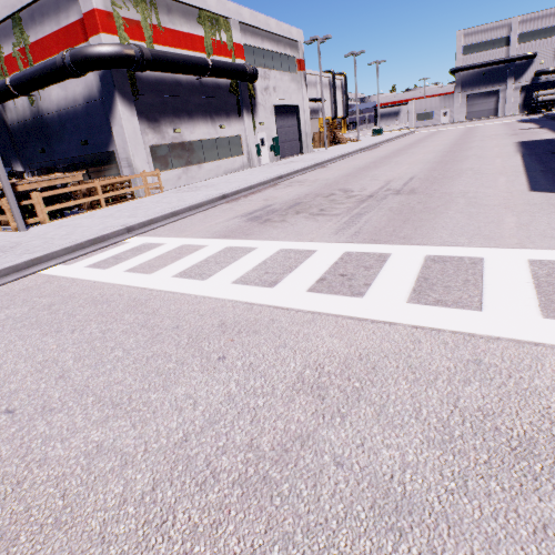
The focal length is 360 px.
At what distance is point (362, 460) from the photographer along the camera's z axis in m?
2.62

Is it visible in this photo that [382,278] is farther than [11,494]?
Yes

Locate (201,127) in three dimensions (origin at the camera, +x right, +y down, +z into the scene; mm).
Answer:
(-4865, -9621, 22001)

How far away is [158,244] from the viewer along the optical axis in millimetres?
9088

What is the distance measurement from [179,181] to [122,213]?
839 centimetres

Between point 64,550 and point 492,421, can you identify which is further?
point 492,421

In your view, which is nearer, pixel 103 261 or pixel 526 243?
pixel 526 243

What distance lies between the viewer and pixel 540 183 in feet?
33.1

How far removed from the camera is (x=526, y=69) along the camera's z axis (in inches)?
2326

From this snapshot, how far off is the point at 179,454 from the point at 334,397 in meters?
1.37

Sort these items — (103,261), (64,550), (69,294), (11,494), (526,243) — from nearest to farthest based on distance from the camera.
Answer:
(64,550) → (11,494) → (526,243) → (69,294) → (103,261)

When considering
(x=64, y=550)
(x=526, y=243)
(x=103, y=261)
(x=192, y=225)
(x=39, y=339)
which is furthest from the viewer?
(x=192, y=225)

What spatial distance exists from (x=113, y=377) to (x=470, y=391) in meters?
3.51

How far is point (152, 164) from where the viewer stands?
18.9 metres

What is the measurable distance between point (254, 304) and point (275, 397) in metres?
2.00

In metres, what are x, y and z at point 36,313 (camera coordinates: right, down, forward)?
(-4.03, 0.59, 5.82)

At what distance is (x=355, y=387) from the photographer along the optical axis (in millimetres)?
3314

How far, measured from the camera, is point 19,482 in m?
2.76

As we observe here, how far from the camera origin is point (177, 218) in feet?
38.9

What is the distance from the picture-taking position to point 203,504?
2.44 metres

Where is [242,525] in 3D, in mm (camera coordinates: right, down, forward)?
(-221, 1535, 2289)

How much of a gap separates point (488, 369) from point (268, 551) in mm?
2432

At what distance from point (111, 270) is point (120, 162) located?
13228mm
